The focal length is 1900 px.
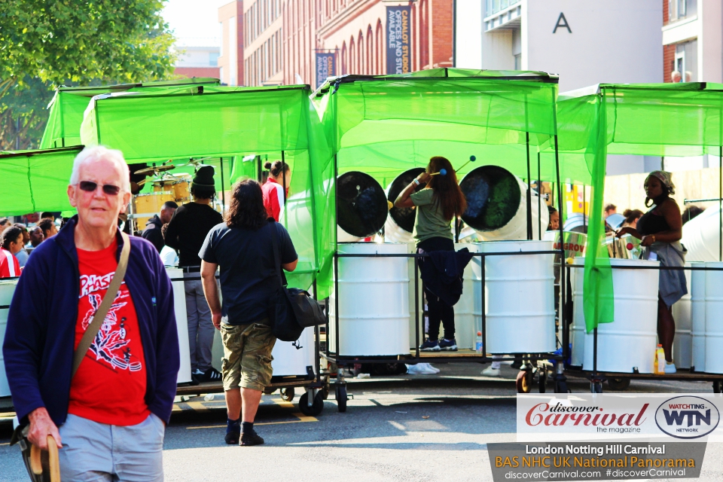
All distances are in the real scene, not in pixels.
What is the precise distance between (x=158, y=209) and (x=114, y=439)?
28189 millimetres

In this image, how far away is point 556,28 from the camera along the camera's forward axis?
5564 centimetres

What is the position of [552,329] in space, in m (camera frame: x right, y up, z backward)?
(1.62, -0.75, -16.15)

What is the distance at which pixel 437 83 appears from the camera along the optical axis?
15769 mm

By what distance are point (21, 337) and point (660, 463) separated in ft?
21.1

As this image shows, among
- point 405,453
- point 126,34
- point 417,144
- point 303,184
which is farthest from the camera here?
point 126,34

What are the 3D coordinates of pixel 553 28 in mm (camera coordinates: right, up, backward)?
(5627, 6246, -55734)

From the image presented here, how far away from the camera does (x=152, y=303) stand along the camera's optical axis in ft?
22.1

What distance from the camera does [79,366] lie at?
637 cm

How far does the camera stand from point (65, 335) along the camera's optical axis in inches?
248

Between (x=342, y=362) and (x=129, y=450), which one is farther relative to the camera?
(x=342, y=362)

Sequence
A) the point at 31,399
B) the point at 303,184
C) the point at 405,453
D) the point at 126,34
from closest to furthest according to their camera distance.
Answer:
the point at 31,399, the point at 405,453, the point at 303,184, the point at 126,34

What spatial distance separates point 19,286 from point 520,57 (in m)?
55.5

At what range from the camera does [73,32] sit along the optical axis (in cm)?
4640

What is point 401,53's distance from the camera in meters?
74.1

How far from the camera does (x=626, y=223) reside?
23.7 m

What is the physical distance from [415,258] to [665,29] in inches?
1361

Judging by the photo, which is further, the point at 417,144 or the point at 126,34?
the point at 126,34

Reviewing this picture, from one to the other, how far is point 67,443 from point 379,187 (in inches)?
450

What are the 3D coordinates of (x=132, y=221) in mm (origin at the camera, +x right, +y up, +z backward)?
(-3257, 284, -27051)

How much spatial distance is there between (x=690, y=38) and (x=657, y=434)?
3492cm

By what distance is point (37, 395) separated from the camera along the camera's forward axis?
6208mm

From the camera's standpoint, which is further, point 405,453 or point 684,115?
point 684,115
